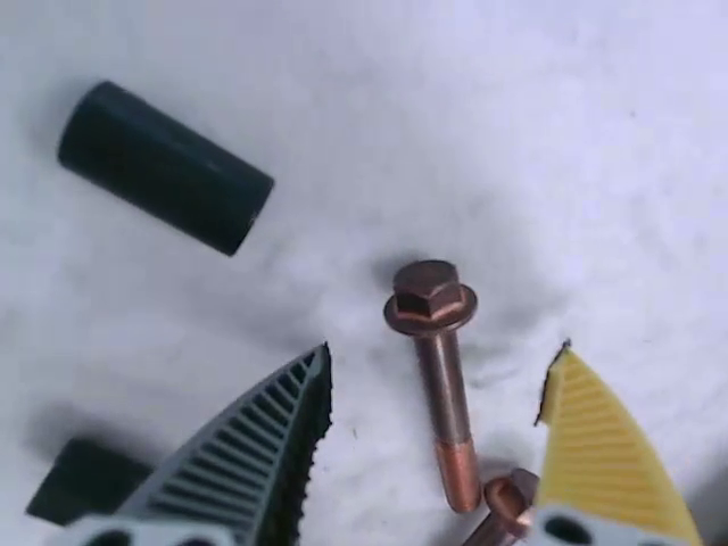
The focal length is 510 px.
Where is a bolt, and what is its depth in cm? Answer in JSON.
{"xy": [432, 308], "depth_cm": 11.8}
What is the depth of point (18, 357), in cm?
12.8
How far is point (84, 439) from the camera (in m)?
0.137
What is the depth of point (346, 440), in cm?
14.7
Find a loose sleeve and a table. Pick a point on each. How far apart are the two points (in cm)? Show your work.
Loose sleeve: pixel (165, 167), depth ≈ 10.5 cm
Table: pixel (592, 137), depth ≈ 12.2 cm
Gap in the image plane ≈ 9.5 cm
Depth gap = 12.2 − 10.5 = 1.7 cm
Total distance = √(gap in the image plane² + depth gap²) = √(9.5² + 1.7²) = 9.7 cm
